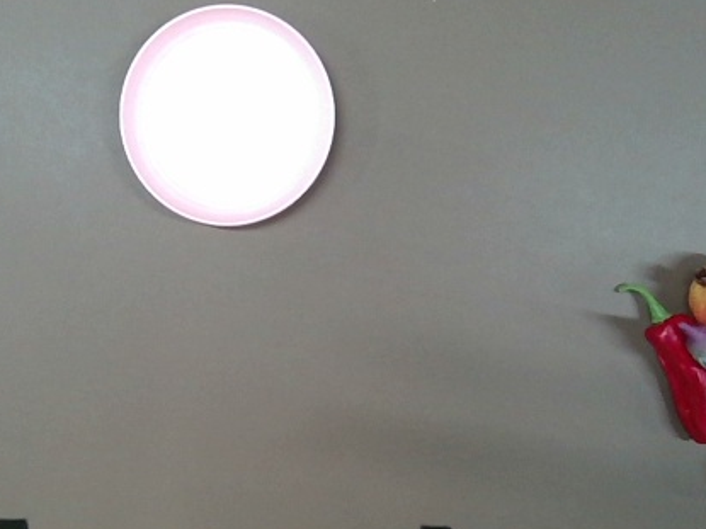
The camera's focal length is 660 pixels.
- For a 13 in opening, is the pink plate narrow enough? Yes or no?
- Yes.
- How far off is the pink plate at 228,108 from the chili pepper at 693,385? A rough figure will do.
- ~20 in.
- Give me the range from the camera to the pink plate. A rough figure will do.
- ~24 in.
